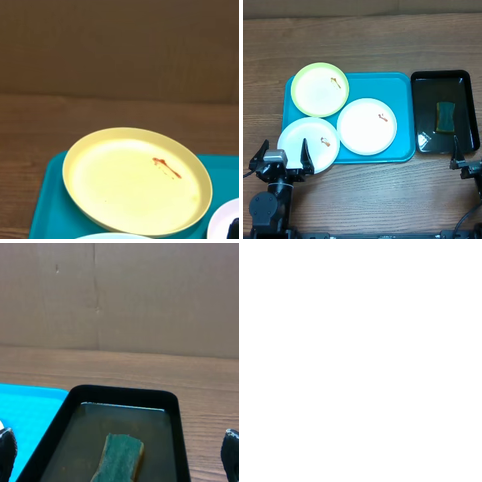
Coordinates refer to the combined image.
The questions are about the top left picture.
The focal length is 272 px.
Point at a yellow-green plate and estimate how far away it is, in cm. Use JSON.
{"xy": [136, 180], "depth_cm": 36.4}
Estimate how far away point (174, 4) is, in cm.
52.4
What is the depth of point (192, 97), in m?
0.625
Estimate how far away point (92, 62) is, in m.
0.581
